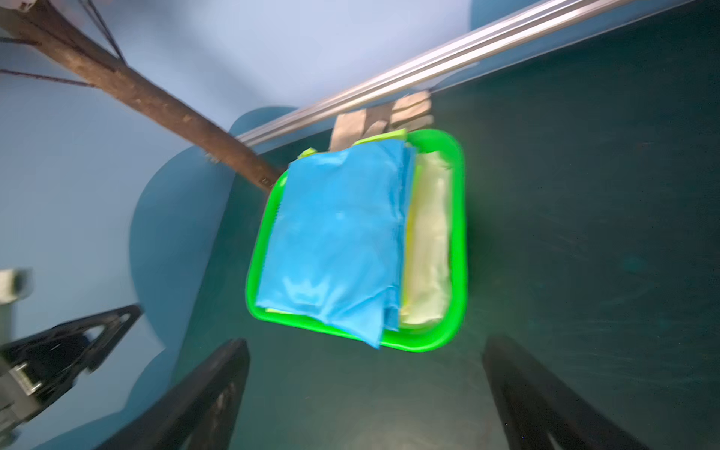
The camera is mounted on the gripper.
Which is nearer to the camera, would you say: pixel x=427, y=327 or pixel x=216, y=228?
Answer: pixel x=427, y=327
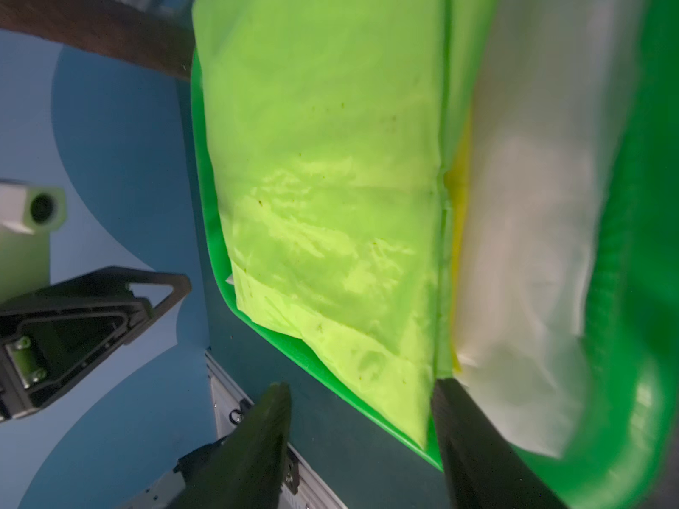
Which is nearer to the camera, would you say: pixel x=175, y=423 or pixel x=315, y=134?
Answer: pixel x=315, y=134
